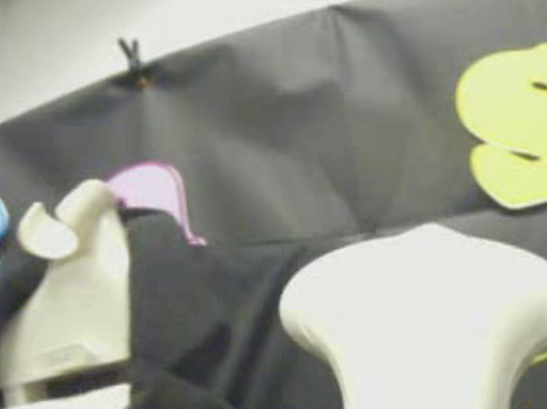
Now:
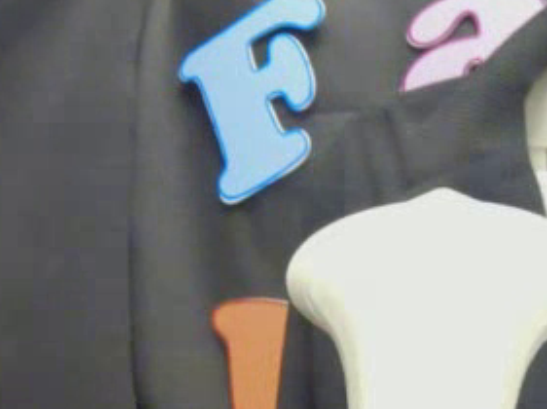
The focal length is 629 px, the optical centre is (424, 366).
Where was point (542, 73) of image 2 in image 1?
[8, 320]
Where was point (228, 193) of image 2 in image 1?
out of view
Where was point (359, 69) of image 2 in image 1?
hidden
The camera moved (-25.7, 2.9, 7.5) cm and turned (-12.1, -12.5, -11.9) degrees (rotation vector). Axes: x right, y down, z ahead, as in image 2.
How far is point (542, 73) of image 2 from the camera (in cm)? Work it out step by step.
Match in image 1: (8, 320)
Lens distortion: too large to triangulate
Depth ≈ 32.5 cm
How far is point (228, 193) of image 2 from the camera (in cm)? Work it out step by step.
Match in image 1: out of view, so can't triangulate
Depth ≈ 83.3 cm
